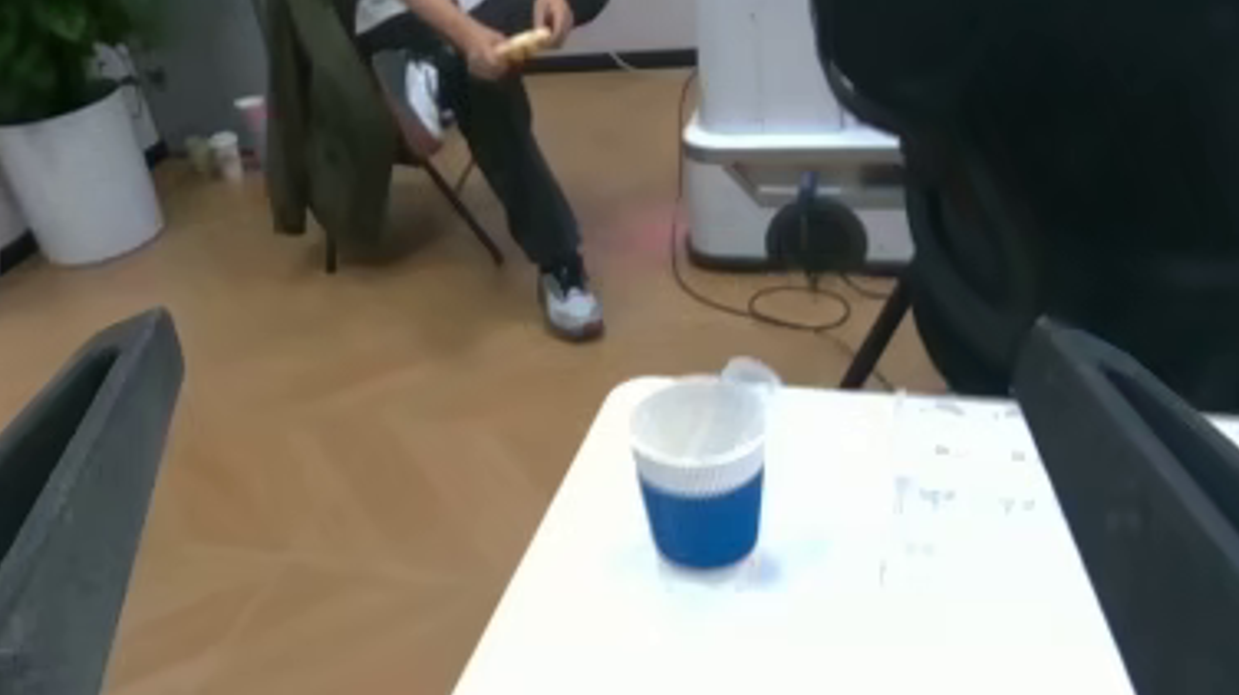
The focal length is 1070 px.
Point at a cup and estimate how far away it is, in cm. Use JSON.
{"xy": [703, 416], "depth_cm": 59.0}
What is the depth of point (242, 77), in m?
3.334
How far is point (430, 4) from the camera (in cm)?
208.9
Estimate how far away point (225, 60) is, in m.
3.304
